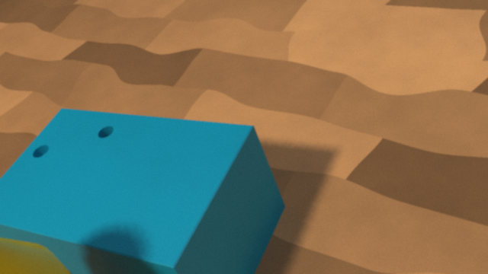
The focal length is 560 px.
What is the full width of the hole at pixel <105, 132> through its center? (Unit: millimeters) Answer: 8
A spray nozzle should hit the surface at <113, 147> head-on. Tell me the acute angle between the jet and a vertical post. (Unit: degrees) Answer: 0
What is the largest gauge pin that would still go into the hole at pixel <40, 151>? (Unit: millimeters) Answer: 8
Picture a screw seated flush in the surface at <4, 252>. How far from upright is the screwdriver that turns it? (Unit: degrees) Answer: 62
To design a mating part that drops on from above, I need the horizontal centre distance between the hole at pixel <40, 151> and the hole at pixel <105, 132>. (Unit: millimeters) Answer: 33
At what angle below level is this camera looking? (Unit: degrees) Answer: 41
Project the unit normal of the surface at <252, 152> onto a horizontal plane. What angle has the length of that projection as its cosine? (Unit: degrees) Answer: 0
